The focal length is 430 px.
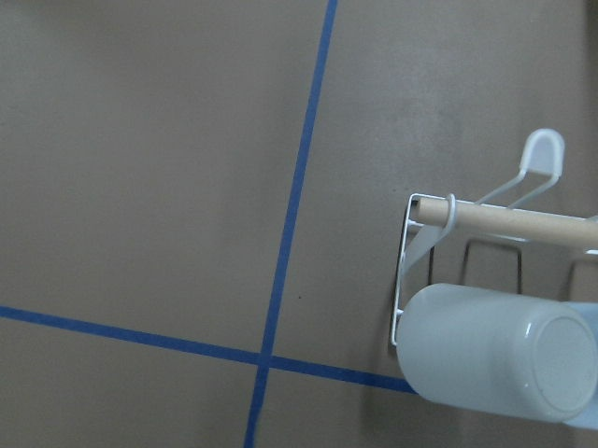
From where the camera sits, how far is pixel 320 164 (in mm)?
409

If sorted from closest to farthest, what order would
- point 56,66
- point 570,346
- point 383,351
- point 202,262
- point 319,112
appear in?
point 570,346, point 383,351, point 202,262, point 319,112, point 56,66

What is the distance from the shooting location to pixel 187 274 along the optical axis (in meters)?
0.393

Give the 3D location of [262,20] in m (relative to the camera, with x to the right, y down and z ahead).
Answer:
(-0.041, -0.216, 0.460)

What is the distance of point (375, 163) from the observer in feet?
1.326

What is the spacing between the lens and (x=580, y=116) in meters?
0.397

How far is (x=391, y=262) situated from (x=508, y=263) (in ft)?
0.319

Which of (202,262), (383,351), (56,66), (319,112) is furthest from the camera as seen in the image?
(56,66)

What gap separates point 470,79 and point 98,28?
401 millimetres

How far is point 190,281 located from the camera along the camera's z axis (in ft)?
1.284

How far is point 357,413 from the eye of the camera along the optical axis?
0.348 metres

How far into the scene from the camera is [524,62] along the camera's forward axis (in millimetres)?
418

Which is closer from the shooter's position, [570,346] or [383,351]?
[570,346]

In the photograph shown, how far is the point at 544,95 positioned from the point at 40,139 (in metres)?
0.502

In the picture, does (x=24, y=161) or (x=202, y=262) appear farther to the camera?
(x=24, y=161)

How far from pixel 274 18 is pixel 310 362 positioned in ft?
1.151

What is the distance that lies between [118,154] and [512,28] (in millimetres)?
413

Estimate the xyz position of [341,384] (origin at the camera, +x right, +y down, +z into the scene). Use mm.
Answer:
(34, 133, 356)

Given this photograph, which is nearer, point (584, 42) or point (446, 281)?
point (446, 281)

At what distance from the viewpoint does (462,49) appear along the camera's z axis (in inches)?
16.83

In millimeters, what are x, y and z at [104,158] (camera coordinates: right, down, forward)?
(-197, -65, 434)

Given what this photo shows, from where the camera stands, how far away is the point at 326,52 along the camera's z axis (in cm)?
44.2

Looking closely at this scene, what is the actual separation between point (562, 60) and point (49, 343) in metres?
0.548
